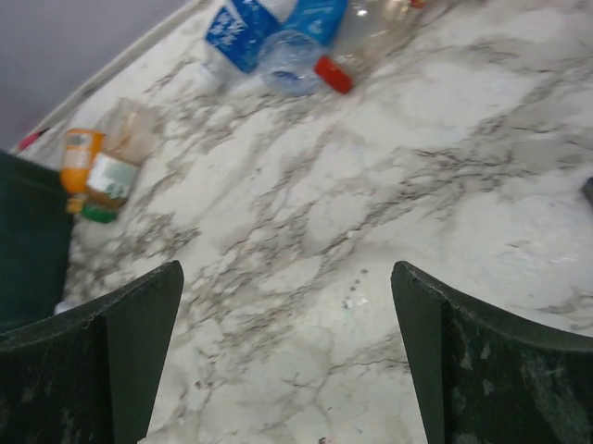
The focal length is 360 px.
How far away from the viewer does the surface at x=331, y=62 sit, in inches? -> 13.3 in
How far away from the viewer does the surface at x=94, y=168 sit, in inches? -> 18.7 in
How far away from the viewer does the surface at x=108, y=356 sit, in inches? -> 3.7 in
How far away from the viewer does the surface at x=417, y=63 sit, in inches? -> 13.4 in
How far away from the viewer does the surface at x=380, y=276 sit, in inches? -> 12.6 in
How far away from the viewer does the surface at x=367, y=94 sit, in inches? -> 14.1 in
